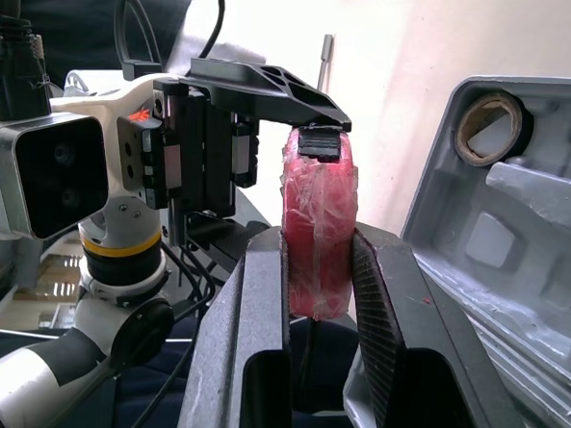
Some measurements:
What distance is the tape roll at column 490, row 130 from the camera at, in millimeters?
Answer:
Approximately 211 millimeters.
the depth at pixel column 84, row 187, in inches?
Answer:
Looks like 5.7 inches.
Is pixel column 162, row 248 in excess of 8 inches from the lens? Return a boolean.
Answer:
true
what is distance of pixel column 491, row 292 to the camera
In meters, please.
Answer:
I'd say 0.202 meters.
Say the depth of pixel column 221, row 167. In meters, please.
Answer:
0.179 meters, roughly.
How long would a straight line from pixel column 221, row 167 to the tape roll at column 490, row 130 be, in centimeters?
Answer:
Estimated: 15.1 centimeters.
